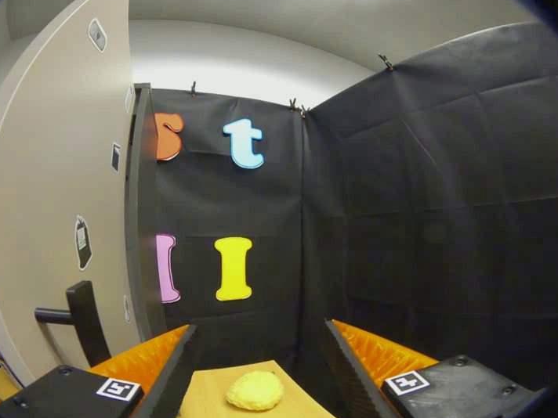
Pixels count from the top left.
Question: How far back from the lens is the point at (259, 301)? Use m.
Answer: 1.10

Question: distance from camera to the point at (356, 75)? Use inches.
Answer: 69

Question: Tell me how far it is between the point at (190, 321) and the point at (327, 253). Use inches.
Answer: 27

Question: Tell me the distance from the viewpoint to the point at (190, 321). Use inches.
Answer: 38

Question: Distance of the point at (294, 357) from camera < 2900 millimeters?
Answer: Yes

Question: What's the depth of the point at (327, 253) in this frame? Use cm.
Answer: 108

